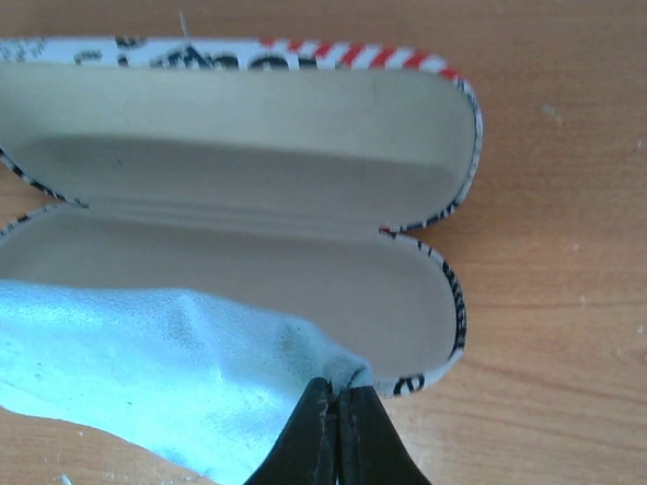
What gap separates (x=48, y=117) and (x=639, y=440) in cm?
23.4

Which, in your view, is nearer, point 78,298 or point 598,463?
point 78,298

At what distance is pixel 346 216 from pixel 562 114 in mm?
81

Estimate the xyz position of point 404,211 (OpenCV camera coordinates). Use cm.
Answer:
(2.7, -1.0, 14.4)

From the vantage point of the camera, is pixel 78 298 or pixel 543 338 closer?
pixel 78 298

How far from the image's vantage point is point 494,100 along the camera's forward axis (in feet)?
0.478

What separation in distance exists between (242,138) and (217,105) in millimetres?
15

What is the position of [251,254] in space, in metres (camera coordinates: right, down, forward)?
(-0.025, 0.004, 0.151)

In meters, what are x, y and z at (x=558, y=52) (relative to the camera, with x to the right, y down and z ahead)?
(0.079, -0.064, 0.141)

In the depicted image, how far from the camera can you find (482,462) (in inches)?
6.23

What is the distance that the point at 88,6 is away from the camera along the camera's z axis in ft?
0.540

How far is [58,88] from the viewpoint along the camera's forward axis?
0.129 metres

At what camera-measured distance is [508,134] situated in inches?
5.75

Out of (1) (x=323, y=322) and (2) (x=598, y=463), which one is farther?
(2) (x=598, y=463)

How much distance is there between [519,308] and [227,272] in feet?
0.339

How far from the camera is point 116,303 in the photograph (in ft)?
0.369

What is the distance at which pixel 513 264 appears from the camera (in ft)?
0.492

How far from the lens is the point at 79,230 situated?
0.159m

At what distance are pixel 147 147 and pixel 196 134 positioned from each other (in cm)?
2.2

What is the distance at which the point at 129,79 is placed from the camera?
0.121 metres

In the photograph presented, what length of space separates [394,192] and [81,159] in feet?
0.377
